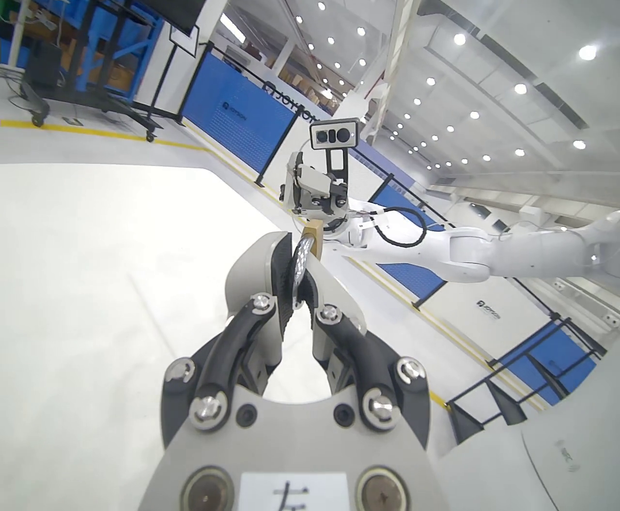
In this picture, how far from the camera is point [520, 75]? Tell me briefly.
I'd say 3.02 meters.
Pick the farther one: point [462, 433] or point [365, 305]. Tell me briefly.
Point [365, 305], by depth.
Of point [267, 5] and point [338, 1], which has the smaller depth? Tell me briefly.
It looks like point [338, 1] is nearer.
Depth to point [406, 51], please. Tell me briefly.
It's roughly 4.00 meters from the lens.
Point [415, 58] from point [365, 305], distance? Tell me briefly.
The distance is about 4.71 meters.
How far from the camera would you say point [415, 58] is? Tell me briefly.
Somewhere near 4.05 meters.
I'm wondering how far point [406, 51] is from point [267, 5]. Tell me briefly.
Straight line: 2.94 meters.
